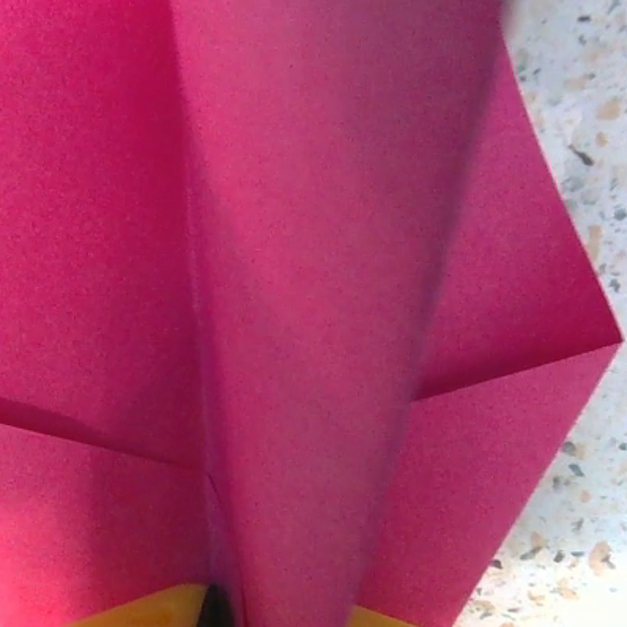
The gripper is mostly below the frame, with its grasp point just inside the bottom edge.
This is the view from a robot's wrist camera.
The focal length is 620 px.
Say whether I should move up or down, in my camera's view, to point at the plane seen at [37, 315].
up
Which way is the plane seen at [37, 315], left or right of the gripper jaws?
left
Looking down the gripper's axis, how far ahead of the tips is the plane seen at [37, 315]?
0.006 metres
